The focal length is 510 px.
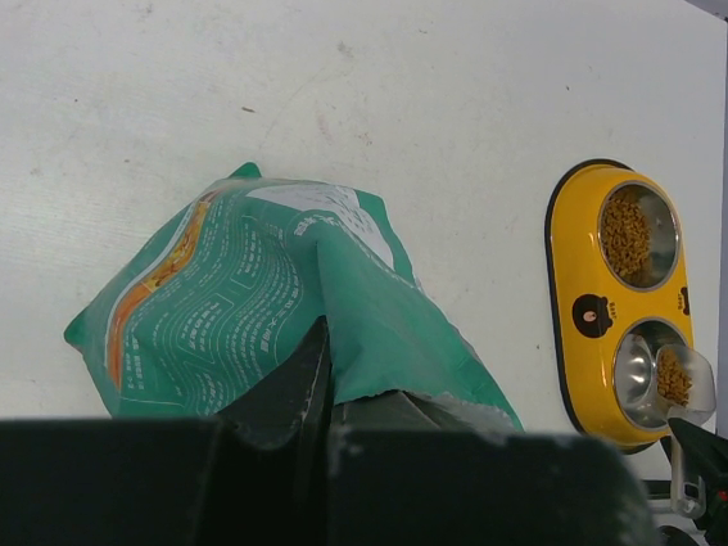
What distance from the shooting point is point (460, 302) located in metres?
0.571

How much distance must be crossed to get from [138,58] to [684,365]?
0.682 m

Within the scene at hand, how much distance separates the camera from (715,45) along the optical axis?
0.778 m

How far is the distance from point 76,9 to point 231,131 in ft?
0.547

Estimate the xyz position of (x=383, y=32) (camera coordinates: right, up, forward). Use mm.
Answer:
(21, 266, 556)

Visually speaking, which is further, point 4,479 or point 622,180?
point 622,180

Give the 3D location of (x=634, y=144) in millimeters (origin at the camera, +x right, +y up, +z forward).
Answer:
(373, 177, 695)

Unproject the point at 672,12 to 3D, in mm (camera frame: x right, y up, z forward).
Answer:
(455, 385, 743)

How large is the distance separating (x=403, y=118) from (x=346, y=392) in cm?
50.9

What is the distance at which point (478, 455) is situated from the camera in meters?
0.032

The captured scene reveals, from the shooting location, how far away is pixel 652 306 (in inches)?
24.49

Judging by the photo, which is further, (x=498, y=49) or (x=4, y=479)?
(x=498, y=49)

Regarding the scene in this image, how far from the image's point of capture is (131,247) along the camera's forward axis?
0.443 metres

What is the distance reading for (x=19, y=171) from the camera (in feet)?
1.359

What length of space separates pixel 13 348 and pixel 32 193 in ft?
0.426

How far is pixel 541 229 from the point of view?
2.041ft

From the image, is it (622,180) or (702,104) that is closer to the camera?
(622,180)

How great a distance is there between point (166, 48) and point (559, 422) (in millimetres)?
594

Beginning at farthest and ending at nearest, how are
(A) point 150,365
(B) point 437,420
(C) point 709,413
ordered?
(C) point 709,413, (A) point 150,365, (B) point 437,420

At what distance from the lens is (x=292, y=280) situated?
168 millimetres

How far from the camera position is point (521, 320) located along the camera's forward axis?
1.974ft

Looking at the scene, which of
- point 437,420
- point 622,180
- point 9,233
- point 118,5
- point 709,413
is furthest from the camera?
point 622,180

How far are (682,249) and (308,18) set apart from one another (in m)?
0.540
